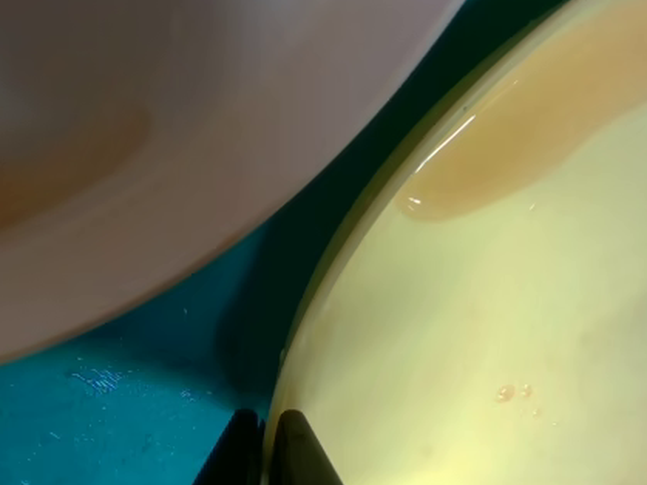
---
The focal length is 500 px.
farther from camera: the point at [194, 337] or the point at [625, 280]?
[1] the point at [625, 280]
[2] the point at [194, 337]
1
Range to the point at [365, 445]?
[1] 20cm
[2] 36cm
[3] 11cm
3
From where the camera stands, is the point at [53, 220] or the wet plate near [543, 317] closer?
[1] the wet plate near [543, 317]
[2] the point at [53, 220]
2
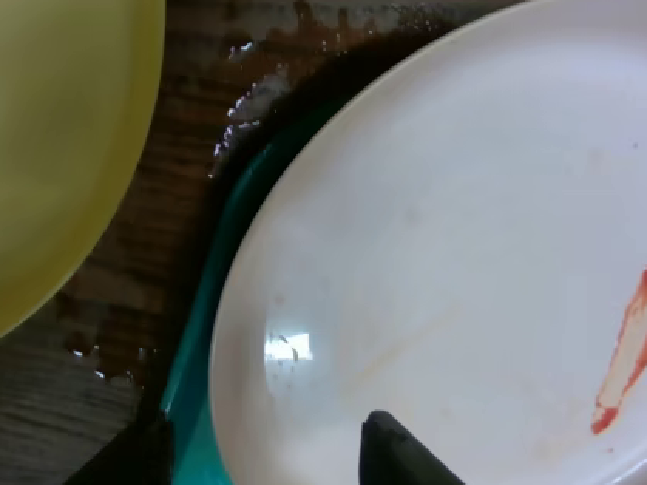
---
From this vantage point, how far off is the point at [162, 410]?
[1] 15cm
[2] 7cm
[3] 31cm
1
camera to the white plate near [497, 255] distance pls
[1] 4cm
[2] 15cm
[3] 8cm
2
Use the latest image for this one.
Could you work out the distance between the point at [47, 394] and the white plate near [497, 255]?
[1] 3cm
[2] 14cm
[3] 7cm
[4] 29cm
2
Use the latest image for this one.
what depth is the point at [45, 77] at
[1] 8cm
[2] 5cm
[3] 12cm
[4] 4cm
3
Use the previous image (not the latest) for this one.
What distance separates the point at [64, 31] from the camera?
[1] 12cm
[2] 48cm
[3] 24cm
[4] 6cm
4
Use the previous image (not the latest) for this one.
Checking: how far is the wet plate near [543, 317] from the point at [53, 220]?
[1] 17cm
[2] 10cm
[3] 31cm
2
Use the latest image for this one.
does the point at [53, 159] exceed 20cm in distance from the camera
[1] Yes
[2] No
2
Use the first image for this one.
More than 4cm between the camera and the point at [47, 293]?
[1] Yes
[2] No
1
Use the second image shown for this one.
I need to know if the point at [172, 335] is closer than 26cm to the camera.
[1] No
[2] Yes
2
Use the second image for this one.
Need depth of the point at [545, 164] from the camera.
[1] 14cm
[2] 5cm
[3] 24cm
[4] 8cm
1
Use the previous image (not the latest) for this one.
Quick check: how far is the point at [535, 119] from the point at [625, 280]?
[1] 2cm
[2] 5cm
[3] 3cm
2
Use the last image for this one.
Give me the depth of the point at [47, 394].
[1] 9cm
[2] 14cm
2
